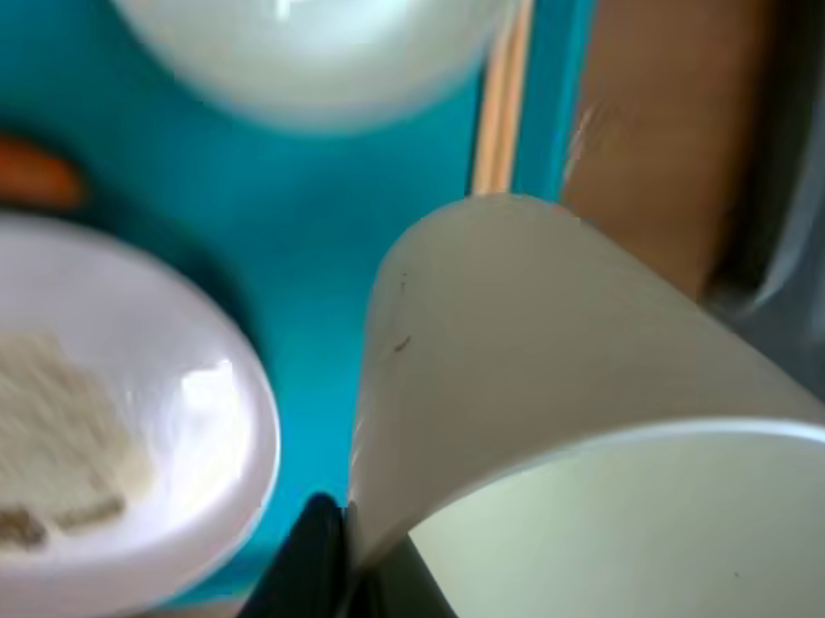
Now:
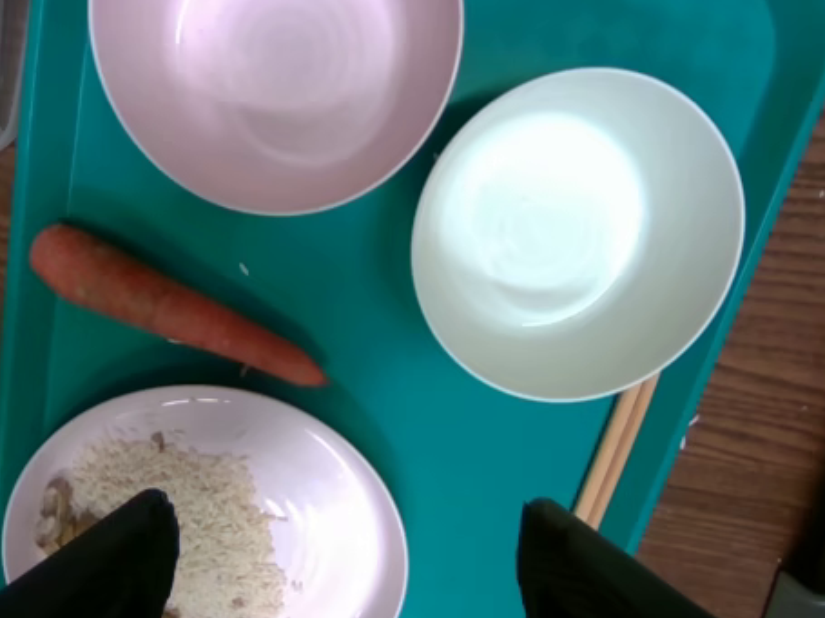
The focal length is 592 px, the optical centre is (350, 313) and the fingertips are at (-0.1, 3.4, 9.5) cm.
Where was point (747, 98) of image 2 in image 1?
out of view
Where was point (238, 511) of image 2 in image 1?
[44, 375]
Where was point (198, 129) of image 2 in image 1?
out of view
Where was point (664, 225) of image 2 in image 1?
out of view
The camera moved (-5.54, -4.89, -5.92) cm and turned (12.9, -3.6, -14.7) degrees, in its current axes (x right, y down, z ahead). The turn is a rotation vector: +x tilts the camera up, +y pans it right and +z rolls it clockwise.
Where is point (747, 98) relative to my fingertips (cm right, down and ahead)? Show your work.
Same point in image 1: out of view, so can't triangulate
Depth ≈ 24.2 cm
Right of the camera ≈ 16.5 cm
Down from the camera ≈ -8.9 cm
Offset = (right, down, depth) − fingertips = (16.5, -8.9, 24.2) − (-0.1, 3.4, 9.5) = (16.6, -12.3, 14.7) cm
Between the fingers? no
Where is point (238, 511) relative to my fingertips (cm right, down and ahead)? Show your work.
Same point in image 1: (44, 375)
Lens distortion: small
Without the rotation = (44, 375) rotated by (-12.9, 3.6, 14.7) degrees = (57, 432)
Disparity in x = 57 − 238 = -181 px
Pixels from centre = 57 − 350 = -293 px
Depth = (focal length × move right − pixels from centre × move ahead) / disparity = (592 × (-5.54) − (-293) × (-5.92)) / (-181) = (-3279.68 − 1734.56) / (-181) = -5014.24 / (-181) = 27.7 cm
Right of the camera = (x − centre x) × depth / focal length = (238 − 350) × 27.7 / 592 = -5.2 cm
Down from the camera = (y − centre y) × depth / focal length = (511 − 313) × 27.7 / 592 = 9.3 cm
Offset = (right, down, depth) − fingertips = (-5.2, 9.3, 27.7) − (-0.1, 3.4, 9.5) = (-5.1, 5.9, 18.2) cm
Between the fingers? no
